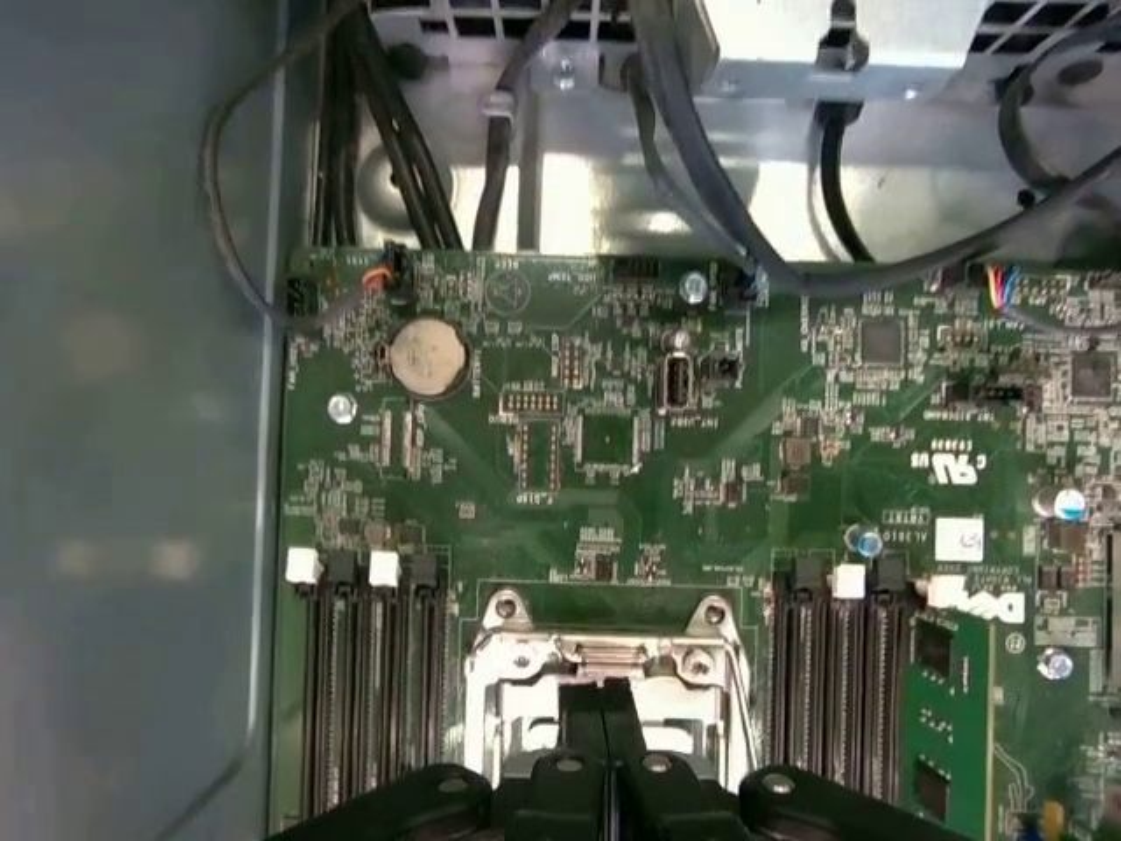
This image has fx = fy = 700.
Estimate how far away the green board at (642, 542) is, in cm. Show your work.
Real size ≈ 22.4 cm
Endpoints: (281, 537), (1108, 549)
Size in pixels = √((1108 − 281)² + (549 − 537)²) = 827 px
Distance = focal length × real size / size in pixels = 700 × 22.4 / 827 = 19.0 cm
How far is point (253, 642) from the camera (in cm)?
17.9
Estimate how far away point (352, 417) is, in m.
0.188
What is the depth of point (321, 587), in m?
0.179
